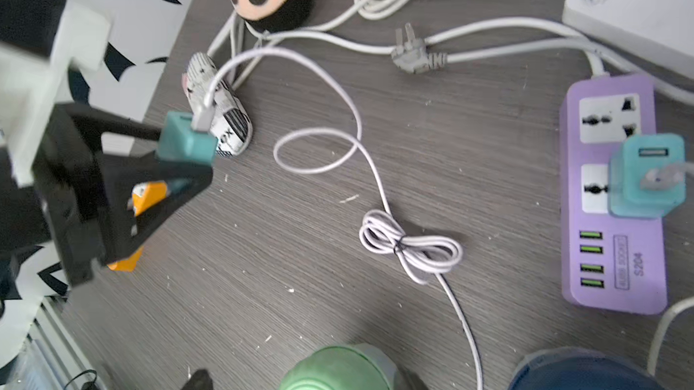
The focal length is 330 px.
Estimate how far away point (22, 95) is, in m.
0.151
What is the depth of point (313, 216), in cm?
38.1
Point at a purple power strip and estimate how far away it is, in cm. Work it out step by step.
Location: (609, 257)
Edge pixels: (611, 78), (614, 309)
Apparent size = √((614 - 611)² + (309 - 78)²) = 231 px
Actual size ≈ 15.6 cm
Depth = focal length × actual size / apparent size = 330 × 15.6 / 231 = 22.3 cm
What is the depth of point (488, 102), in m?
0.312
